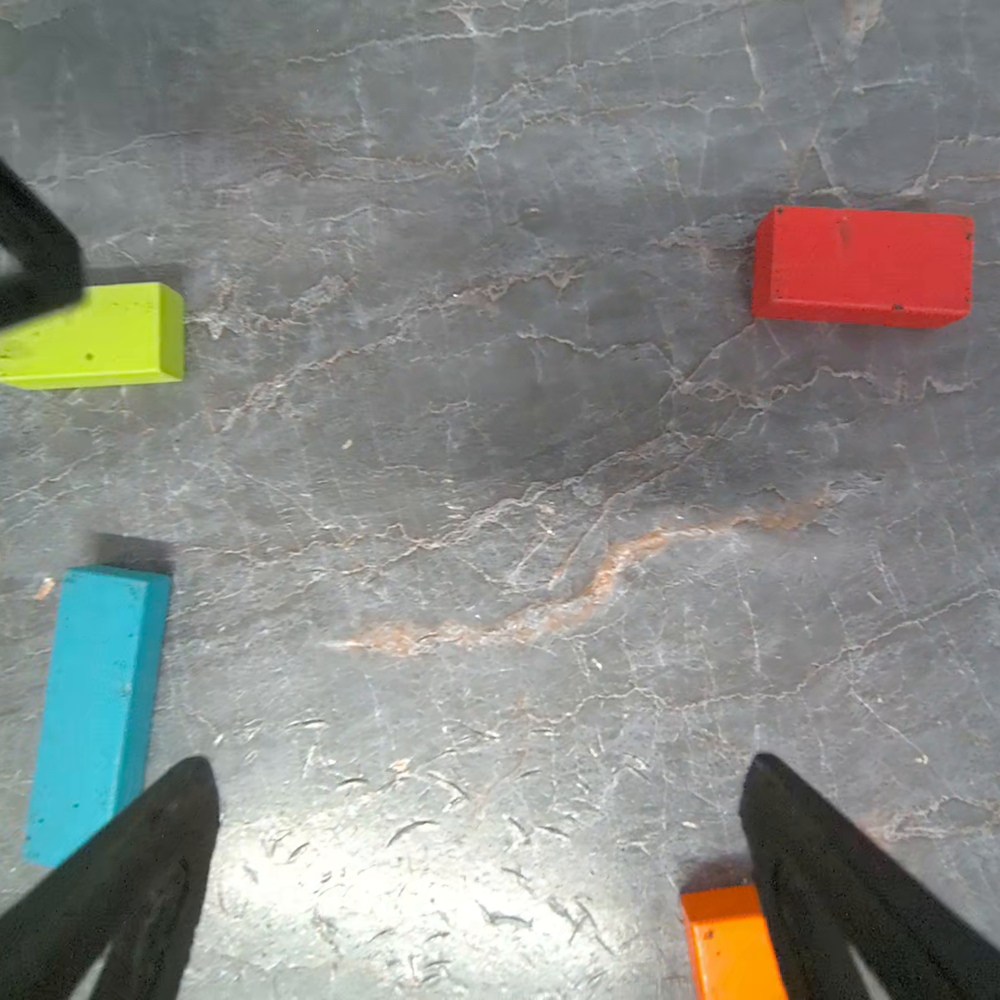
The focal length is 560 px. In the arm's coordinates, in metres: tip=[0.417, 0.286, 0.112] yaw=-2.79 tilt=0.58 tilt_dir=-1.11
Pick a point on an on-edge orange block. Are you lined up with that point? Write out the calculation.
On-edge orange block: at (726, 928)
Going straight down, the gripper lands at: (504, 677)
Error right in the image ≈ 0.067 m
Error up in the image ≈ -0.064 m
Image right, in the arm's axes = (cos(yaw), sin(yaw)) = (cos(-2.79), sin(-2.79)) = (-0.939, -0.344)
Image up, in the arm's axes = (-sin(yaw), cos(yaw)) = (0.344, -0.939)
Move = error right × image right + error up × image up = 0.067 × (-0.939, -0.344) + (-0.064) × (0.344, -0.939) = (-0.085, 0.037) m
Goal = tip + move = (0.417, 0.286) + (-0.085, 0.037) = (0.332, 0.323) m
Distance to move = √((-0.085)² + 0.037²) = 0.093 m
Lined up (within 0.02 m)? 0.093 ≥ 0.02, so no
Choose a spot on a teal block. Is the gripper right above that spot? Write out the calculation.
Teal block: at (111, 603)
Going straight down, the gripper lands at: (504, 677)
Error right in the image ≈ -0.130 m
Error up in the image ≈ 0.022 m
Image right, in the arm's axes = (cos(yaw), sin(yaw)) = (cos(-2.79), sin(-2.79)) = (-0.939, -0.344)
Image up, in the arm's axes = (-sin(yaw), cos(yaw)) = (0.344, -0.939)
Move = error right × image right + error up × image up = -0.130 × (-0.939, -0.344) + 0.022 × (0.344, -0.939) = (0.130, 0.024) m
Goal = tip + move = (0.417, 0.286) + (0.130, 0.024) = (0.547, 0.310) m
Distance to move = √(0.130² + 0.024²) = 0.132 m
Lined up (within 0.02 m)? 0.132 ≥ 0.02, so no
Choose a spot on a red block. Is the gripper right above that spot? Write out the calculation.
Red block: at (877, 268)
Going straight down, the gripper lands at: (504, 677)
Error right in the image ≈ 0.118 m
Error up in the image ≈ 0.123 m
Image right, in the arm's axes = (cos(yaw), sin(yaw)) = (cos(-2.79), sin(-2.79)) = (-0.939, -0.344)
Image up, in the arm's axes = (-sin(yaw), cos(yaw)) = (0.344, -0.939)
Move = error right × image right + error up × image up = 0.118 × (-0.939, -0.344) + 0.123 × (0.344, -0.939) = (-0.068, -0.156) m
Goal = tip + move = (0.417, 0.286) + (-0.068, -0.156) = (0.349, 0.130) m
Distance to move = √((-0.068)² + (-0.156)²) = 0.170 m
Lined up (within 0.02 m)? 0.170 ≥ 0.02, so no
